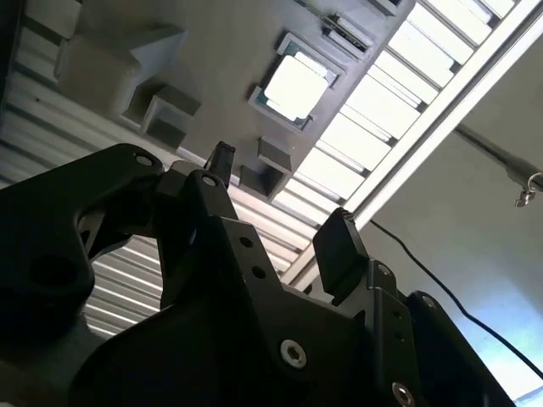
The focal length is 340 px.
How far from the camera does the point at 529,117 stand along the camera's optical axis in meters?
1.152

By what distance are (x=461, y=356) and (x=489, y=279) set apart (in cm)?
179.8

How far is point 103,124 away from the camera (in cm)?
30.9

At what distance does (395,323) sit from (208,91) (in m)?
0.253

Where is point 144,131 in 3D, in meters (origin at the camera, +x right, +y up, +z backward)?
(-0.101, 0.057, -0.267)

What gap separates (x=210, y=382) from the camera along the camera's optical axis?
0.201 feet

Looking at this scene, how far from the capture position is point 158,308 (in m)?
0.439

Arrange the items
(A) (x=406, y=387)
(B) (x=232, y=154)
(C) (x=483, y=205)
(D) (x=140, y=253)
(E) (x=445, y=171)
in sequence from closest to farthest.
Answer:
(A) (x=406, y=387) → (B) (x=232, y=154) → (D) (x=140, y=253) → (E) (x=445, y=171) → (C) (x=483, y=205)

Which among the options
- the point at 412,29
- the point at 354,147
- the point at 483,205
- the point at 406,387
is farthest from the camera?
the point at 483,205

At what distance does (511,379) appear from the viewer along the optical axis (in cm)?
201.9

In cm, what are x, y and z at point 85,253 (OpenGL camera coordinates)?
(-3.7, -1.0, -6.6)

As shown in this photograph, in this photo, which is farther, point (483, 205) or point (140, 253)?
point (483, 205)

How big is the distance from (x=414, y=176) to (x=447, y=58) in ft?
3.495

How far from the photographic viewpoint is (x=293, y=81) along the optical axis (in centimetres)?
27.1

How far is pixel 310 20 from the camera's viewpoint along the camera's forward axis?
0.261 metres

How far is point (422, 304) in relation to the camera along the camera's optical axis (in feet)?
0.355

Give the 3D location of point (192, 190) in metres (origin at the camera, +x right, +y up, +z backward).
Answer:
(-0.024, 0.004, -0.101)

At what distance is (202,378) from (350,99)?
28.3 centimetres

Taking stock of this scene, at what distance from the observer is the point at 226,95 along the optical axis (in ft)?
0.951

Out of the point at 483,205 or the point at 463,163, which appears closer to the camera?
the point at 463,163

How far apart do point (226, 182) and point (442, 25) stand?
0.257 meters

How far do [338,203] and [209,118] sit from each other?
0.525 ft

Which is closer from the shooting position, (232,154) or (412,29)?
(232,154)
